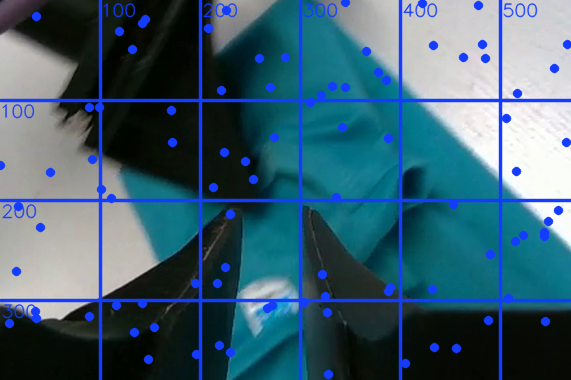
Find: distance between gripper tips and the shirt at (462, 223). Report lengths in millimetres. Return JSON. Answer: {"result_mm": 131}
